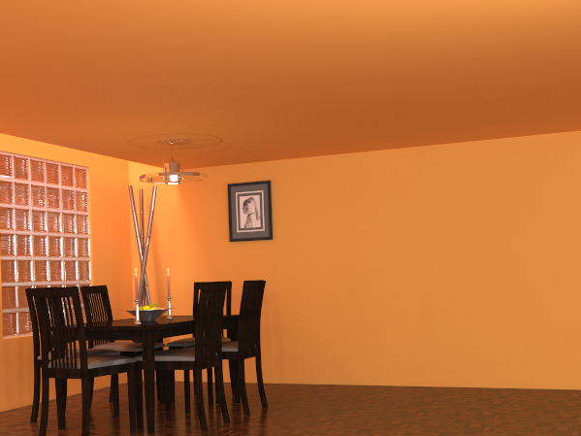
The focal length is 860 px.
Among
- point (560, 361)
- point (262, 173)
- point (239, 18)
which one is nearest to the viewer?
point (239, 18)

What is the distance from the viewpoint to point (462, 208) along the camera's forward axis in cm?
617

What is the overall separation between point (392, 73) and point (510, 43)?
0.59 m

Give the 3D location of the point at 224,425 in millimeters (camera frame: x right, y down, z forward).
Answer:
(-363, 1149, 4696)

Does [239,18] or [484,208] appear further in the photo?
[484,208]

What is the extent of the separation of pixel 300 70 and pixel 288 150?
2.38 meters

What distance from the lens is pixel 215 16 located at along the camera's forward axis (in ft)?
9.83

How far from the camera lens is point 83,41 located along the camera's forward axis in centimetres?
320

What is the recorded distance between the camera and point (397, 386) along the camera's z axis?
6.20 m

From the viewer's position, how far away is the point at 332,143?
5.95m

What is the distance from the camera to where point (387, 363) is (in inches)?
248

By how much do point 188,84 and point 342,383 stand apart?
3.14 m

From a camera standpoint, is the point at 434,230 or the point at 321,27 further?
the point at 434,230

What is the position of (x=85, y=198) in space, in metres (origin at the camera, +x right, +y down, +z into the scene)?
(-1.57, -0.15, 6.53)

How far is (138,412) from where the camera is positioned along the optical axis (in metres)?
4.66

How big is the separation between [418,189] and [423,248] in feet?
1.37

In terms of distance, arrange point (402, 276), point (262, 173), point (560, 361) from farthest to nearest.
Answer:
point (262, 173), point (402, 276), point (560, 361)

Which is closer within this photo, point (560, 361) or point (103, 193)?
point (560, 361)

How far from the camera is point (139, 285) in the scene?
263 inches

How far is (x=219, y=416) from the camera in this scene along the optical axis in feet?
16.5

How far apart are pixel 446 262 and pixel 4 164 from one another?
3.13m

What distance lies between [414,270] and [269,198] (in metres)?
1.24

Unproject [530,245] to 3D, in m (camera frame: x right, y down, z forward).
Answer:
(1.62, 0.19, 6.00)
